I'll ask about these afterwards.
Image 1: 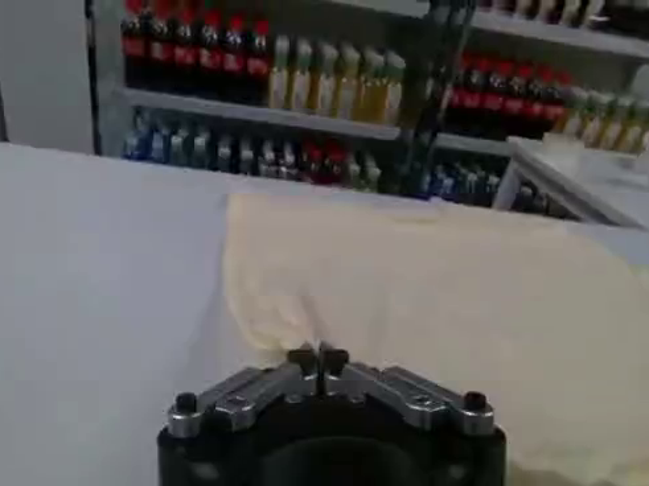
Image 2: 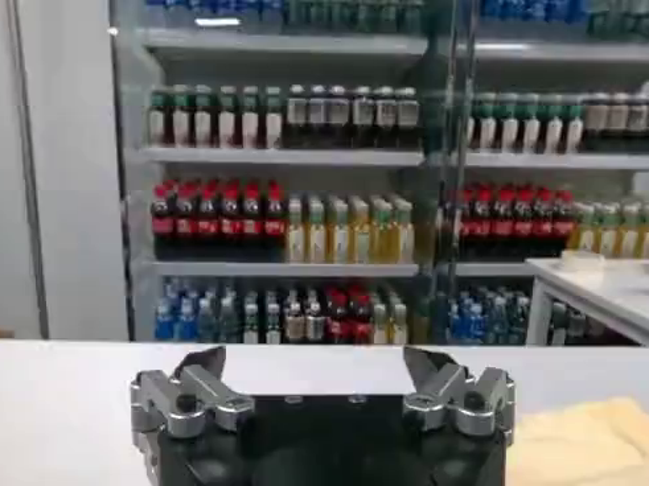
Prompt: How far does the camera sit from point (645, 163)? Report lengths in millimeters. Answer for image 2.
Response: 1516 millimeters

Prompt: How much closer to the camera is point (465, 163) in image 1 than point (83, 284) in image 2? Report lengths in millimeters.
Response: 285 millimeters

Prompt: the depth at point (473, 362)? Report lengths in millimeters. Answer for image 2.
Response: 648 millimeters

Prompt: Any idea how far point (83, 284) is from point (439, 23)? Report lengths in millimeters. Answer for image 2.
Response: 1801 millimeters

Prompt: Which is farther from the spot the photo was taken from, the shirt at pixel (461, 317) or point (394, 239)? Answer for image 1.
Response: Point (394, 239)

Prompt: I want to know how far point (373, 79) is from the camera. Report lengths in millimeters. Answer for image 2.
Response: 1649 millimeters

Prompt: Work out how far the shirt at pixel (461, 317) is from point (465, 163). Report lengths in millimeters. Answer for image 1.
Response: 1328 millimeters

